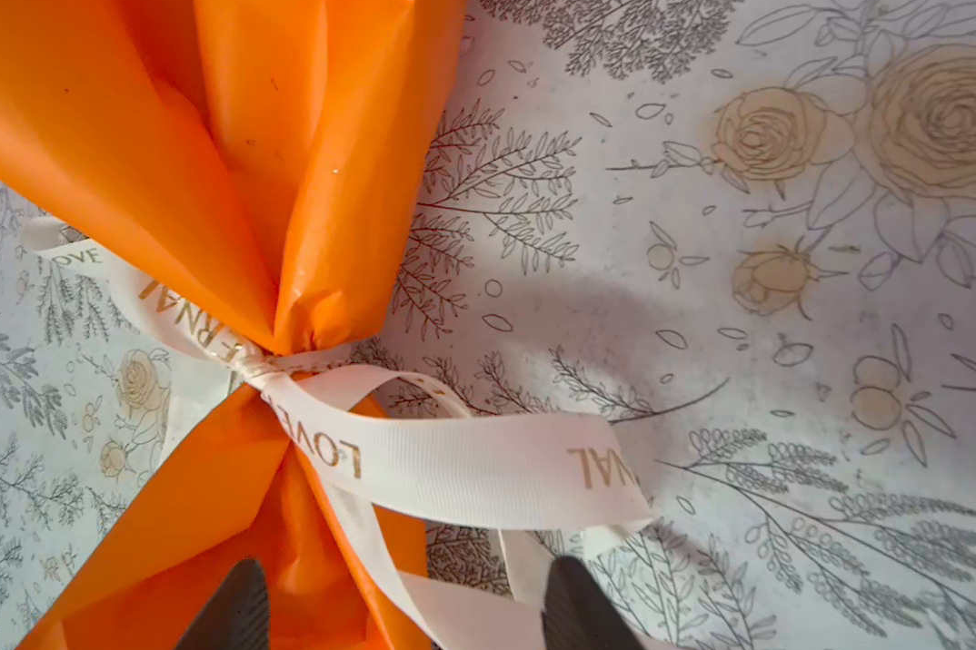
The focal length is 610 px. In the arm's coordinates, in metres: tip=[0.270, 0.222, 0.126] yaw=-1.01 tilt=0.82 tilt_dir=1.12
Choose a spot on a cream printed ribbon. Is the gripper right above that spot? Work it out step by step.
Cream printed ribbon: at (394, 464)
Going straight down, the gripper lands at: (578, 485)
Offset right in the image ~ -0.026 m
Offset up in the image ~ 0.013 m
Image right, in the arm's axes = (cos(yaw), sin(yaw)) = (cos(-1.01), sin(-1.01)) = (0.532, -0.847)
Image up, in the arm's axes = (-sin(yaw), cos(yaw)) = (0.847, 0.532)
Move = offset right * image right + offset up * image up = -0.026 * (0.532, -0.847) + 0.013 * (0.847, 0.532) = (-0.003, 0.029) m
Target = tip + move = (0.270, 0.222) + (-0.003, 0.029) = (0.267, 0.251) m
Length of the move = sqrt((-0.003)**2 + 0.029**2) = 0.029 m
Lined up (within 0.02 m)? 0.029 >= 0.02, so no
